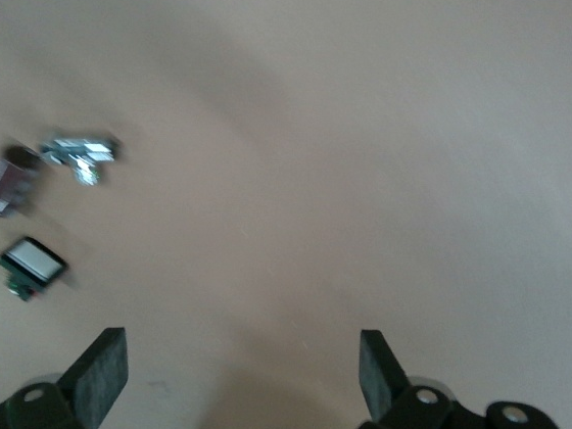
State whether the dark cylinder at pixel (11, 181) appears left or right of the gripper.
Hmm, left.
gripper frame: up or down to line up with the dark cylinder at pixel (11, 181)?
Move the gripper up.
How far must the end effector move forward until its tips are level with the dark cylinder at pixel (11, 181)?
Close to 16.9 cm.
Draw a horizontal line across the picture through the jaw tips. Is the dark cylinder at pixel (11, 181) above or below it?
In the picture, the dark cylinder at pixel (11, 181) is above the jaw tips.
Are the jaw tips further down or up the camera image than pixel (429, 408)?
In the camera image, the jaw tips appear further up.
